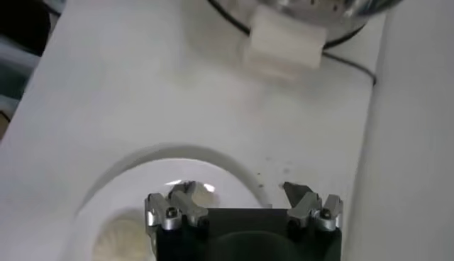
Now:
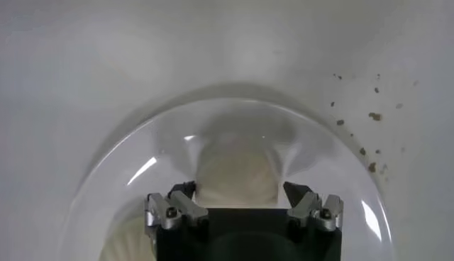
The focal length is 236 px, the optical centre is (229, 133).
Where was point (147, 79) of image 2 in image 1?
[150, 134]
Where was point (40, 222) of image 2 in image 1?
[53, 211]
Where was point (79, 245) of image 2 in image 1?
[80, 231]
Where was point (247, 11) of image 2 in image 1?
[221, 107]
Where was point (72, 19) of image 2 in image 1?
[112, 85]
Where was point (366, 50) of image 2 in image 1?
[285, 146]
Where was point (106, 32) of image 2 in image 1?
[131, 99]
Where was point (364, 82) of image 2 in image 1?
[280, 165]
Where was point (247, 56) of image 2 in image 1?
[215, 133]
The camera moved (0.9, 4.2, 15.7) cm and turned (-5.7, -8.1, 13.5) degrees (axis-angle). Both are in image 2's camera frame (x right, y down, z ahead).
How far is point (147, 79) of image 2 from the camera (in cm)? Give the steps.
Match in image 1: (150, 134)
Lens distortion: small
Without the rotation = (150, 134) rotated by (5.7, 8.1, -13.5) degrees = (185, 125)
Disparity in y = 125 - 79 = 46 px
Pixels from centre = 125 - 133 = -8 px
Depth = (focal length * move down - pixels from centre * move ahead) / disparity = (236 * 4.2 - (-8) * 15.7) / 46 = (991.2 - (-125.6)) / 46 = 1116.8 / 46 = 24.3 cm
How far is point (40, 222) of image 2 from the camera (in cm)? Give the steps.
Match in image 1: (53, 211)
Lens distortion: small
Without the rotation = (53, 211) rotated by (5.7, 8.1, -13.5) degrees = (122, 211)
Disparity in x = 122 - 40 = 82 px
Pixels from centre = 122 - 229 = -107 px
Depth = (focal length * move right - pixels from centre * move ahead) / disparity = (236 * 0.9 - (-107) * 15.7) / 82 = (212.4 - (-1679.9)) / 82 = 1892.3 / 82 = 23.1 cm
